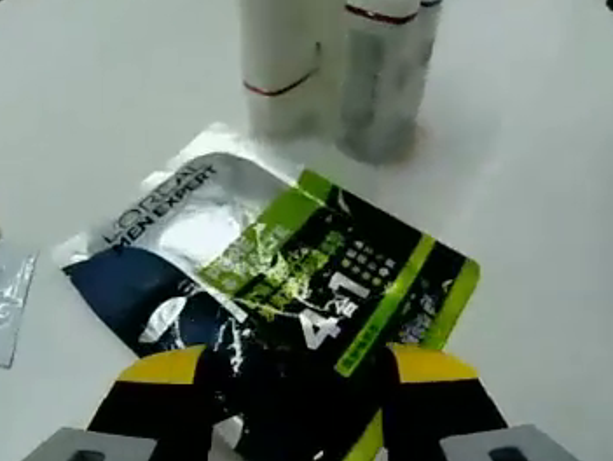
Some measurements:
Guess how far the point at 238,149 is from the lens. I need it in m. 0.192 meters.
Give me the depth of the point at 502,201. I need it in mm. 181 millimeters.
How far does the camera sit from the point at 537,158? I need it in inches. 8.0 inches.
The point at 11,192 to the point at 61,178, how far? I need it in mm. 39 millimeters.
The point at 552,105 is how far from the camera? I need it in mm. 246 millimeters.
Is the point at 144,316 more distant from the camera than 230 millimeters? No.
